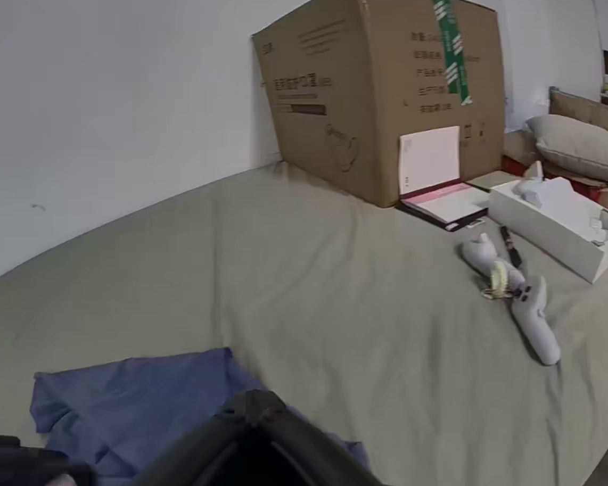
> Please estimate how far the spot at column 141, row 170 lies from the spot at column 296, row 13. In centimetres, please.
70.6
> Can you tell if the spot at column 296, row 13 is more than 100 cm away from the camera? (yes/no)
no
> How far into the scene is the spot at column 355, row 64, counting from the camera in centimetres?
56.6
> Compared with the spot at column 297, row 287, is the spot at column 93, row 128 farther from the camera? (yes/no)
yes
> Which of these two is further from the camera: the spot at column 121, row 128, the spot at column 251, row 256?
spot at column 121, row 128
